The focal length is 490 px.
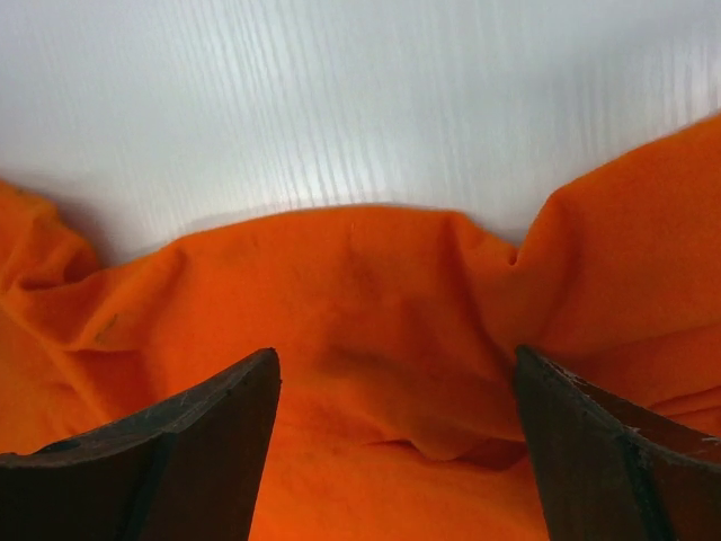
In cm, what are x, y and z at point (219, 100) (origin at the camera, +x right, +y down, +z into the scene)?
(-4.7, -5.7, 17.0)

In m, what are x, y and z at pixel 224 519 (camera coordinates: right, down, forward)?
(-0.028, 0.052, 0.104)

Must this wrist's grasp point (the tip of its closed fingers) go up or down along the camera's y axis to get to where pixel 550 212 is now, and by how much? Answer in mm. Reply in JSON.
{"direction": "up", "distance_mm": 44}

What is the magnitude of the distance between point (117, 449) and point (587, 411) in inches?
3.11

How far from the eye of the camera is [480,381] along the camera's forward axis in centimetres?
15.1

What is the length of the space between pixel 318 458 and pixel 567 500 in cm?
10.1

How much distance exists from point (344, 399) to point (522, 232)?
3.07 inches

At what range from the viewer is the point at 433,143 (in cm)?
14.3

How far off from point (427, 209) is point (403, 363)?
5.0 centimetres

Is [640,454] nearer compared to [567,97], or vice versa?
[640,454]

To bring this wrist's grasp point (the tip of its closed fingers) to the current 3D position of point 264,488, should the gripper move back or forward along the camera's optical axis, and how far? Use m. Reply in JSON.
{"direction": "forward", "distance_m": 0.044}

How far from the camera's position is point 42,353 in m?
0.217

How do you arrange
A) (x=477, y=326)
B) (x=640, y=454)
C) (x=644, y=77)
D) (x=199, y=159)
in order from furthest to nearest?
(x=199, y=159) > (x=477, y=326) > (x=644, y=77) > (x=640, y=454)

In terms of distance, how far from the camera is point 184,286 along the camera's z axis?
0.184 metres

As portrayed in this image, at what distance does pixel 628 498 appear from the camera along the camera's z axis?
7.1 cm

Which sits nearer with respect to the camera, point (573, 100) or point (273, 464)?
point (573, 100)

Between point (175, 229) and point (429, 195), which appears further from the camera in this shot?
point (175, 229)

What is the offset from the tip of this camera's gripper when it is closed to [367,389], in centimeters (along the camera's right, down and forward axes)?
(-0.8, 1.0, 1.2)

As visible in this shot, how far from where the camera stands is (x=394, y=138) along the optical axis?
0.484 feet

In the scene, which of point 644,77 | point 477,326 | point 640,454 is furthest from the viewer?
point 477,326

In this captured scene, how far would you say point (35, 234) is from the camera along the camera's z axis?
199 millimetres

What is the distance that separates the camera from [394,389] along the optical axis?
158 mm

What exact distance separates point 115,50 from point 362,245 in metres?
0.118

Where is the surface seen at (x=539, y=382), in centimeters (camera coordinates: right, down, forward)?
(4.5, 2.8, 11.9)

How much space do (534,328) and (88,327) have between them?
163 mm

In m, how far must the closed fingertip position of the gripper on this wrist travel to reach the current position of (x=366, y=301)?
0.022

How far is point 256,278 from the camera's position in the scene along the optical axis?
17.0 cm
